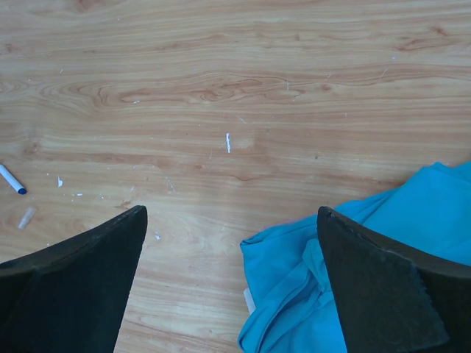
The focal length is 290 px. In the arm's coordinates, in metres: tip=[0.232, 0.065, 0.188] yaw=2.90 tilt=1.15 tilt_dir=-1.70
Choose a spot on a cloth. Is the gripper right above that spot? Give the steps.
Cloth: at (424, 213)
Going straight down, the gripper lands at: (261, 232)
Offset right in the image ≈ 0.147 m
Offset up in the image ≈ 0.014 m
Image right, in the arm's axes = (cos(yaw), sin(yaw)) = (cos(2.90), sin(2.90)) = (-0.971, 0.239)
Image up, in the arm's axes = (-sin(yaw), cos(yaw)) = (-0.239, -0.971)
Move = offset right * image right + offset up * image up = 0.147 * (-0.971, 0.239) + 0.014 * (-0.239, -0.971) = (-0.146, 0.022) m
Target = tip + move = (0.232, 0.065) + (-0.146, 0.022) = (0.086, 0.087) m
Length of the move = sqrt((-0.146)^2 + 0.022^2) = 0.148 m
Lined up (within 0.02 m)? 0.148 >= 0.02, so no
